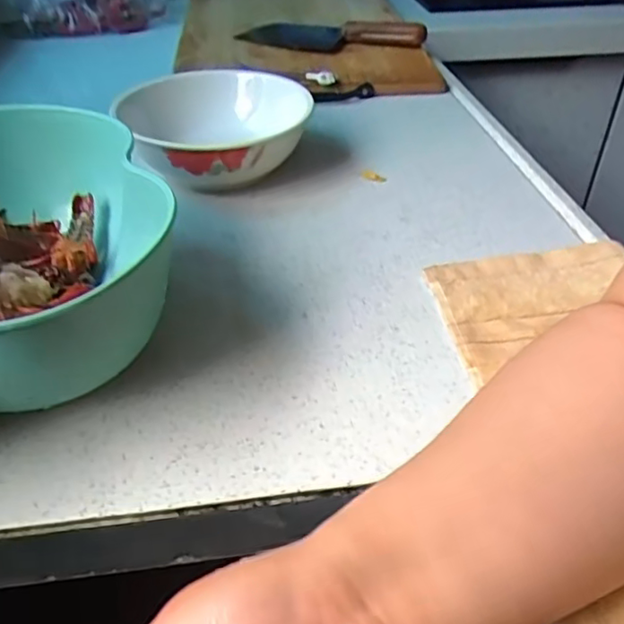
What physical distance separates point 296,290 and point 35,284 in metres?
0.158

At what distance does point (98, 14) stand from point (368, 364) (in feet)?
2.388

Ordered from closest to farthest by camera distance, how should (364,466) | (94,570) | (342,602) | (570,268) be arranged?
1. (342,602)
2. (94,570)
3. (364,466)
4. (570,268)

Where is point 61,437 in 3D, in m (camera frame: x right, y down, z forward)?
(-0.127, 0.064, 0.311)

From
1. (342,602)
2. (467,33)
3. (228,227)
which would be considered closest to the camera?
(342,602)

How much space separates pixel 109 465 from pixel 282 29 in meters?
0.683

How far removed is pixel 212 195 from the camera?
0.503 m

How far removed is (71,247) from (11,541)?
0.174 m

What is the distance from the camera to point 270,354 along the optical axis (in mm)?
359

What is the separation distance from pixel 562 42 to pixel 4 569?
3.300 feet

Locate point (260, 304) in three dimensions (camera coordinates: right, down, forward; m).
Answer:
(-0.033, -0.005, 0.396)

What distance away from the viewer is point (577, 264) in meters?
0.417

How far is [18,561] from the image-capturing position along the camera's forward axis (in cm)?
26.8

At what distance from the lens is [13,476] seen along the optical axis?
0.293m

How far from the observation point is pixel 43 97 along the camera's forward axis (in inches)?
40.10

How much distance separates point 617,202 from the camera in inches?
44.18

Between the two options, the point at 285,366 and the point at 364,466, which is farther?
the point at 285,366

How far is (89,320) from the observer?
0.846ft

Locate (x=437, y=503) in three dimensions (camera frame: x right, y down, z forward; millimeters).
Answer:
(43, 65, 210)

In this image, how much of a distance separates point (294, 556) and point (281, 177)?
0.377 meters

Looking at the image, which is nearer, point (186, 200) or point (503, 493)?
point (503, 493)

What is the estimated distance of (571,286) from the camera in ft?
1.310

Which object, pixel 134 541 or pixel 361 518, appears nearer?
pixel 361 518
